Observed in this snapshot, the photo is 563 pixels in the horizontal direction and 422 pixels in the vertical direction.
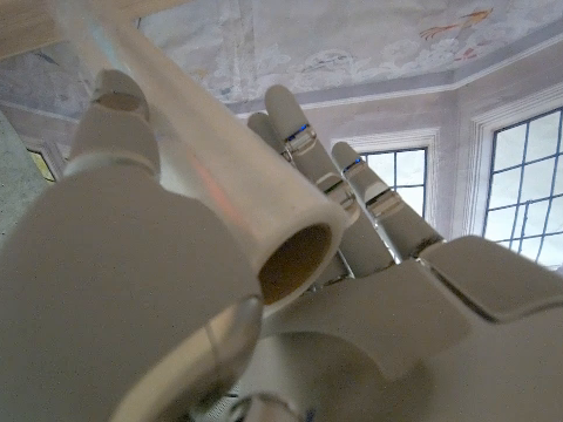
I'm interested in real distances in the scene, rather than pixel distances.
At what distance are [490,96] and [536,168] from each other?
150mm

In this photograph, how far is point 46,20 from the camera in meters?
0.517

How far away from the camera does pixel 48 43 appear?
0.633m

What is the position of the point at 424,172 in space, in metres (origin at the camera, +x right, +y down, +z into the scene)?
(0.281, -0.069, 0.492)

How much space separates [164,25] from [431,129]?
1.831 ft

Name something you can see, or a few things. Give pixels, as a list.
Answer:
- roll [197,158]

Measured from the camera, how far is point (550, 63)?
40.4cm

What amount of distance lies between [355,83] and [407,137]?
0.135 meters

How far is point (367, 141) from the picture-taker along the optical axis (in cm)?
50.2

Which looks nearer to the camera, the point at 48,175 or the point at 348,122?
the point at 348,122

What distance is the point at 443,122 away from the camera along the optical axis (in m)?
0.460

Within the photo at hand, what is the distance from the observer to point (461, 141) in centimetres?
46.1

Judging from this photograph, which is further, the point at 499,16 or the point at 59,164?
the point at 59,164

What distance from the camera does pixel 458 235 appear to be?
0.513 meters

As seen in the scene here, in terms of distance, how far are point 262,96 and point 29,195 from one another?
2.817ft

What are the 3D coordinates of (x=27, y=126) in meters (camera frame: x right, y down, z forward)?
(-0.667, -0.206, 0.757)

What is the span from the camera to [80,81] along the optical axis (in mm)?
650

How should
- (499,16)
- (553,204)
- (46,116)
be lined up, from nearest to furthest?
(499,16) → (553,204) → (46,116)
